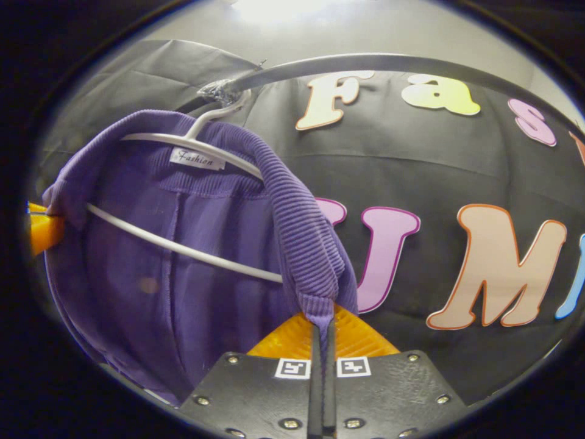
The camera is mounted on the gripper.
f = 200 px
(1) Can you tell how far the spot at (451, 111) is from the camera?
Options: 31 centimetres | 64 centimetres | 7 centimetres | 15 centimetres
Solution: 31 centimetres
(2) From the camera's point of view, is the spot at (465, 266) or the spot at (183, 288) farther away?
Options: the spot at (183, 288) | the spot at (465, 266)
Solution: the spot at (465, 266)
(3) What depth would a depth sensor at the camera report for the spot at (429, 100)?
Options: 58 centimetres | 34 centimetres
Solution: 34 centimetres
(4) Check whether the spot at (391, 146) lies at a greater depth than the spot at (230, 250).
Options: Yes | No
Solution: Yes
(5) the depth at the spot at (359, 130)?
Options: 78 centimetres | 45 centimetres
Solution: 45 centimetres
